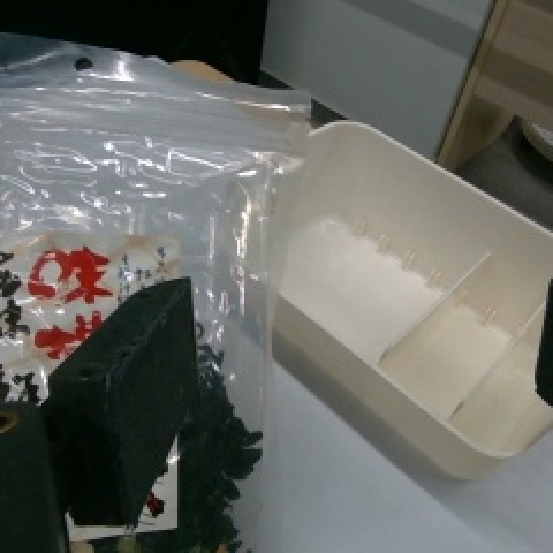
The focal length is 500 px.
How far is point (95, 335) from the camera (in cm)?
7.6
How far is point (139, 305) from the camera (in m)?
0.087
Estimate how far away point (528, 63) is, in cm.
127.4
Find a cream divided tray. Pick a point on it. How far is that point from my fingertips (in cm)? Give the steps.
Where the fingertips would meet: at (365, 305), depth ≈ 11.2 cm
Cream divided tray: at (422, 268), depth ≈ 39.2 cm
Forward = object depth - fingertip depth = 39.2 - 11.2 = 28.0 cm
Right of the fingertips ≈ 6.7 cm
Down from the fingertips ≈ -1.2 cm
Distance = sqrt(forward^2 + right^2 + down^2) = sqrt(28.0^2 + 6.7^2 + (-1.2)^2) = 28.8 cm
